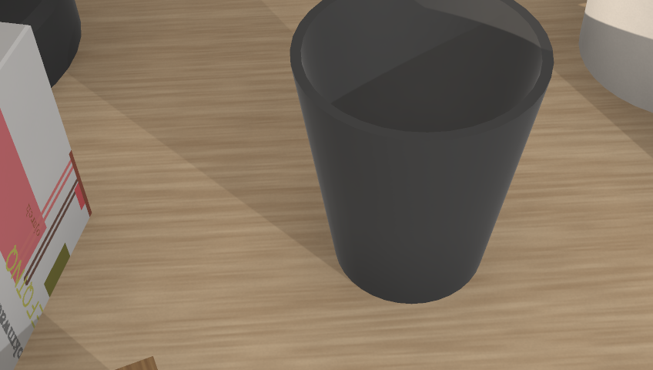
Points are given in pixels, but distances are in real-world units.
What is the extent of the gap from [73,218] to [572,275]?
16.6 cm

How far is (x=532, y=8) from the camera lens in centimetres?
39.3

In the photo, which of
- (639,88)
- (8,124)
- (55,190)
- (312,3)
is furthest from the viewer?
(312,3)

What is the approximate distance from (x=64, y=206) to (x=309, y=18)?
0.344ft

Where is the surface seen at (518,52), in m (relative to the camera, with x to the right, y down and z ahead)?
(0.055, -0.038, 0.259)

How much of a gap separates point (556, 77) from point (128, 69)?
0.570ft

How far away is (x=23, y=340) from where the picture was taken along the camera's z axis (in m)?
0.279

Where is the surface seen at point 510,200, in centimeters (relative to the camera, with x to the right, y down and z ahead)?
(6.5, 0.6, 31.7)

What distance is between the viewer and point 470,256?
0.904 ft

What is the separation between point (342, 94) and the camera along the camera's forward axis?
0.921ft

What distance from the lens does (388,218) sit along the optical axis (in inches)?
9.88

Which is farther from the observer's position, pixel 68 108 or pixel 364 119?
pixel 68 108

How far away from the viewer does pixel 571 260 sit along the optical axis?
0.298 meters

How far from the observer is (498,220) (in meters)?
0.311

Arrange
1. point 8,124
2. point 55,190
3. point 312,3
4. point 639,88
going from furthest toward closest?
1. point 312,3
2. point 639,88
3. point 55,190
4. point 8,124

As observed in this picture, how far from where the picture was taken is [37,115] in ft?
0.882

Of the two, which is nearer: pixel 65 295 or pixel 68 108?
pixel 65 295

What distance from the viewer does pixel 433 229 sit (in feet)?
0.831

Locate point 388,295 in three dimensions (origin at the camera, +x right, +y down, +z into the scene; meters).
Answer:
(0.020, 0.035, 0.287)

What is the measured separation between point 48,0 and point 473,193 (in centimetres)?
19.5

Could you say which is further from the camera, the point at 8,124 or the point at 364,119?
the point at 364,119

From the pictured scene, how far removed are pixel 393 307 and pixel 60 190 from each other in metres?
0.113

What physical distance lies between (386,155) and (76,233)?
0.425 ft
